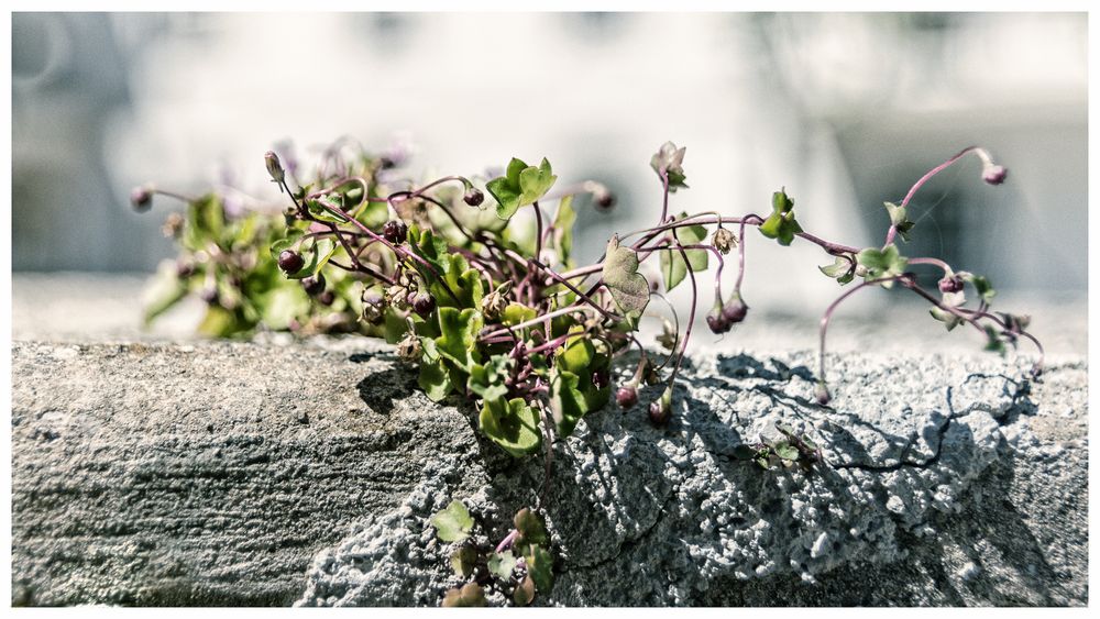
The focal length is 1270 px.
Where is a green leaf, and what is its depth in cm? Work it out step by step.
Pixel: (625, 277)
Edges: (612, 236), (639, 312)
Size in pixels = sqrt((639 - 612)**2 + (312 - 236)**2) = 81 px
Real size ~ 2.0 cm
Distance = focal length * real size / size in pixels = 1270 * 2.0 / 81 = 31.4 cm
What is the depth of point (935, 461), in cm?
33.0
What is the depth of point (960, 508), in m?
0.329
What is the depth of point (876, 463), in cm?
33.0
